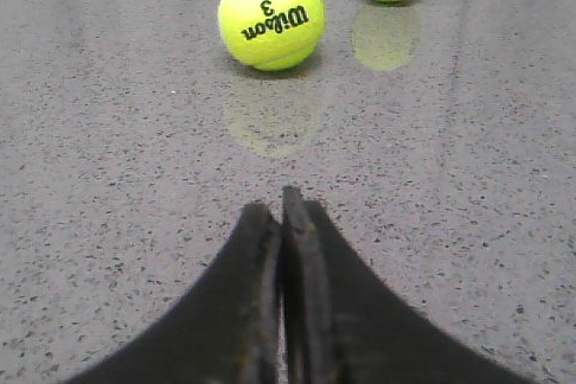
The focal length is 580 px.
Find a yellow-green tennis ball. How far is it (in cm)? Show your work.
Pixel: (272, 13)
Opposite edges: (218, 16), (324, 16)
Size in pixels = 324 − 218 = 106 px
Real size ≈ 6.9 cm
Depth = focal length × real size / size in pixels = 580 × 6.9 / 106 = 37.8 cm
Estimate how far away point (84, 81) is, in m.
0.395
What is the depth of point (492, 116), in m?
0.334
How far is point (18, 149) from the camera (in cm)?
31.1
